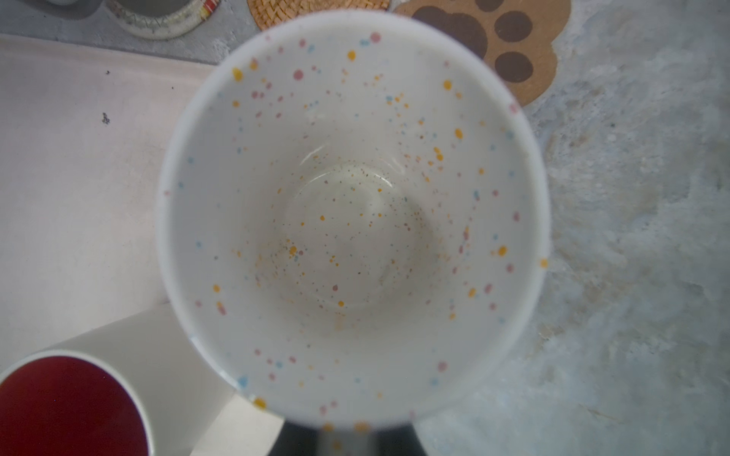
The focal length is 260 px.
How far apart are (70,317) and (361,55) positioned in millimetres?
270

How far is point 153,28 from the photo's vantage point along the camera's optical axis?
187 mm

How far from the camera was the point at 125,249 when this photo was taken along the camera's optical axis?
0.630 feet

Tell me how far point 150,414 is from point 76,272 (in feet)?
0.515

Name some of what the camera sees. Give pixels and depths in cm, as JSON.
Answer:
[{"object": "speckled cream mug", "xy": [346, 222], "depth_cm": 14.2}]

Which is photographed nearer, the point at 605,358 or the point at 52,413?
the point at 52,413

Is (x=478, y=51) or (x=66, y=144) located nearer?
(x=478, y=51)

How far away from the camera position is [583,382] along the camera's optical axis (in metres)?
0.177

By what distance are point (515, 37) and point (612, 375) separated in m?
0.226

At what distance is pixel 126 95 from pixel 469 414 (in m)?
0.333

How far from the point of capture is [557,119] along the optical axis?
0.178m

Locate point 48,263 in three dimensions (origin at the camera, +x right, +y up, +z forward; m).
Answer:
(-0.227, -0.026, 0.195)

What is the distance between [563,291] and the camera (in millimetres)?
178

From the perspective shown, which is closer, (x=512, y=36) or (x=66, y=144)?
(x=512, y=36)

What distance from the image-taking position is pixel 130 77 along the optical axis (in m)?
0.191

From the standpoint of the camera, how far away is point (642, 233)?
0.574 feet

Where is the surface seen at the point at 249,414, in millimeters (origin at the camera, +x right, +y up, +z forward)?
(-69, -126, 185)

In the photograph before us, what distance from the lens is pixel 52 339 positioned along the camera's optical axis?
0.639 ft
